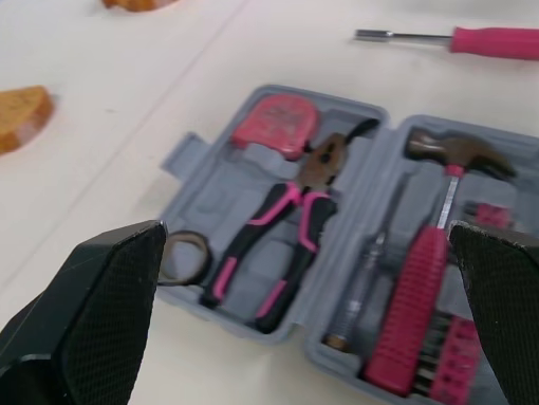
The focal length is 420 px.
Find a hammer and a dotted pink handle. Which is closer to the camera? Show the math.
Hammer: pixel (391, 367), depth ~ 21.9 cm
Dotted pink handle: pixel (501, 43), depth ~ 35.9 cm
Compare the depths: 21.9 < 35.9
Answer: hammer
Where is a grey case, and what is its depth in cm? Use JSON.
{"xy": [226, 179], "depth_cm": 32.1}
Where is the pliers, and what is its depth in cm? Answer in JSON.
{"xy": [307, 192], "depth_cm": 29.7}
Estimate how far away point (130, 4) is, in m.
0.519
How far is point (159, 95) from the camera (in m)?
0.418
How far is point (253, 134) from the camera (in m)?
0.333
